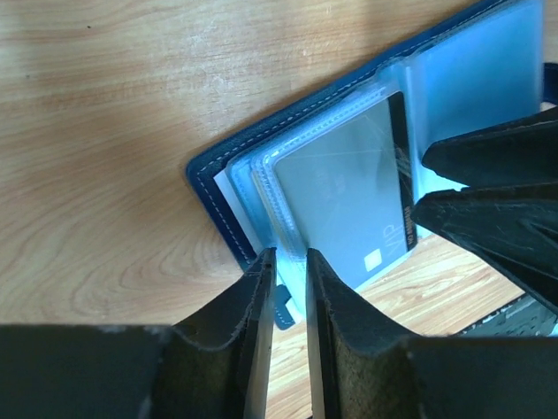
Operator: How far do I shift left or right to line up with the grey credit card in m? Reply in plain English.
Robot: For the grey credit card: 0.021 m right.
Operator: From the fingertips, how far forward (along the gripper axis) is the grey credit card in m? Reply in plain English.
Robot: Approximately 0.020 m.
